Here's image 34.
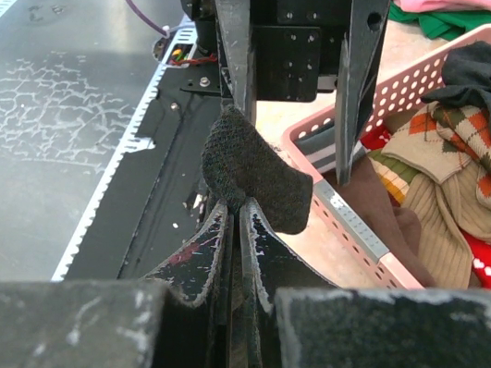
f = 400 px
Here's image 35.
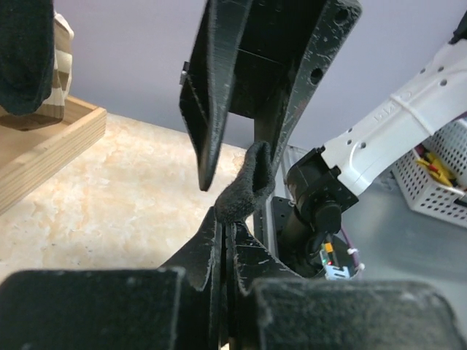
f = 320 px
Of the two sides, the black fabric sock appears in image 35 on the left.
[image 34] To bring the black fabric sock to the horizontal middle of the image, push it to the left.
